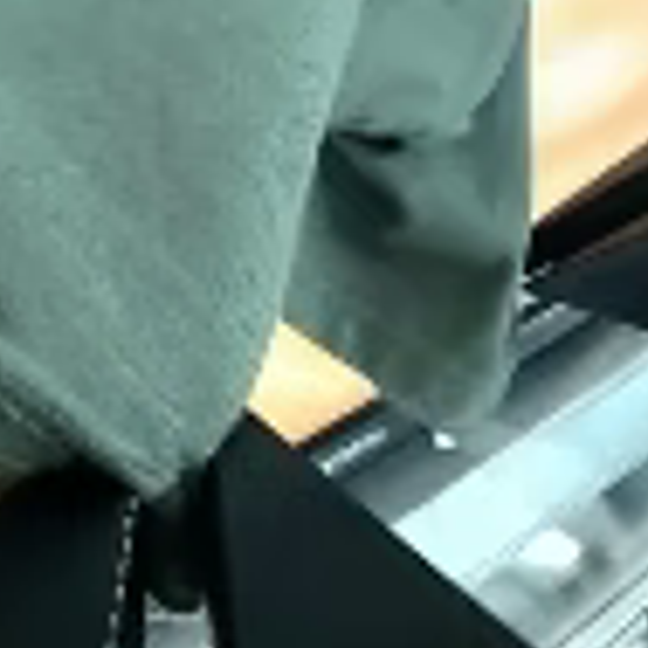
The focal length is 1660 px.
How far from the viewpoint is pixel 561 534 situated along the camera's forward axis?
2.018 feet

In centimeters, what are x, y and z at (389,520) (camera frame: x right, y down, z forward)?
(2.0, 6.2, 53.8)

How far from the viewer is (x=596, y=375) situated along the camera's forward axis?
60.8 centimetres

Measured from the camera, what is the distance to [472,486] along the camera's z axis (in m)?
0.559

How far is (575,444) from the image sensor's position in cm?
59.8

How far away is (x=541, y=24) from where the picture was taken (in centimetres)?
56.7

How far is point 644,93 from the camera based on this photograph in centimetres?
61.9

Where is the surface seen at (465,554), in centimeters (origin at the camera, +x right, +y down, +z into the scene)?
(4.6, 7.7, 56.6)

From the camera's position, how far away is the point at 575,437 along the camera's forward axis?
0.597 m

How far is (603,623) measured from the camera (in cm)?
63.2

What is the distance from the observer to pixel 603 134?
606 millimetres
